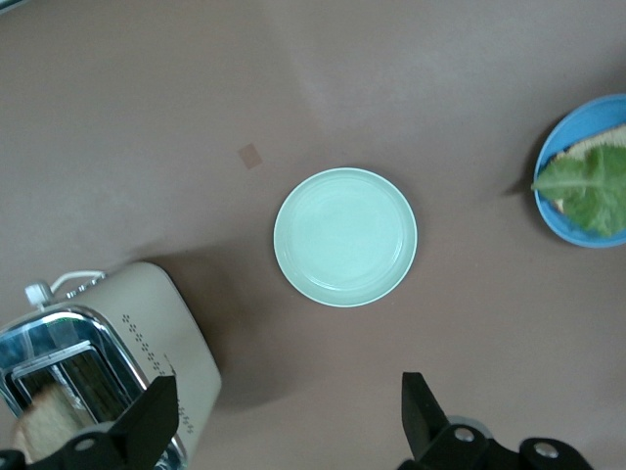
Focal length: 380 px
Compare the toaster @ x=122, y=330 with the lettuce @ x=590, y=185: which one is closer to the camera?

The toaster is nearer the lens.

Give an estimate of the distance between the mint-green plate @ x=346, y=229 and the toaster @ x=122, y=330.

The distance is about 30.7 cm.

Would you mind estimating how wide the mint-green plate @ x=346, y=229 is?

My estimate is 19.9 cm.

